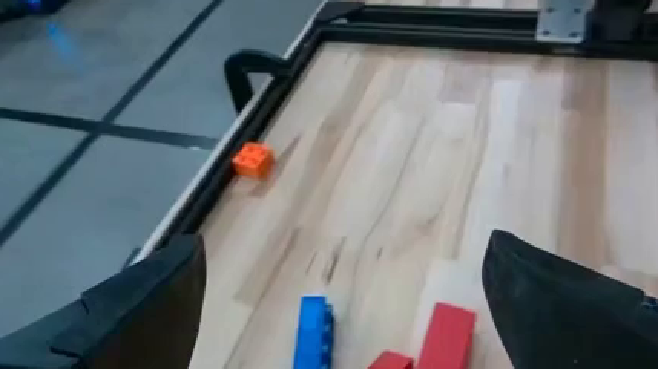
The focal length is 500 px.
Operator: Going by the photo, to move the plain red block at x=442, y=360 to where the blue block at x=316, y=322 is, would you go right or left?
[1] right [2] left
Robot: 2
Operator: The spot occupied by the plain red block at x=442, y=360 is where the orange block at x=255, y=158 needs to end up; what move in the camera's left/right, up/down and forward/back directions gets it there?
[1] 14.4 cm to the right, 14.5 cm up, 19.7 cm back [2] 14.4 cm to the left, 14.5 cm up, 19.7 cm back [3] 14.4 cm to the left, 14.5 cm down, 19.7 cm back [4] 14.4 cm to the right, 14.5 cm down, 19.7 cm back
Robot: 4
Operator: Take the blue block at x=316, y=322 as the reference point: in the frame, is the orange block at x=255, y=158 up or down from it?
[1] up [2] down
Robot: 1
